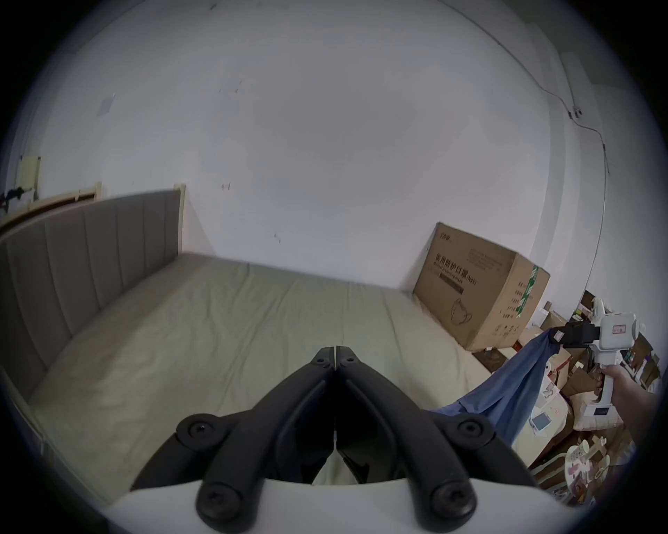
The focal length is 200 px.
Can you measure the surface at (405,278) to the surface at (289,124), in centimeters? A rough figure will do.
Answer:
~115cm
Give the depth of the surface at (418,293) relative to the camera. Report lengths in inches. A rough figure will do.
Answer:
~49in
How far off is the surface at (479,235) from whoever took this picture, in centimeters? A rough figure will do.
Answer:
~123cm
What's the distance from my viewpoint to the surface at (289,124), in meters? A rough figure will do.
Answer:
~0.83m
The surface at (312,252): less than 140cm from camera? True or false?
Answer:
true
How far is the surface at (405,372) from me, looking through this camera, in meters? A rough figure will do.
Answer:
~0.56m
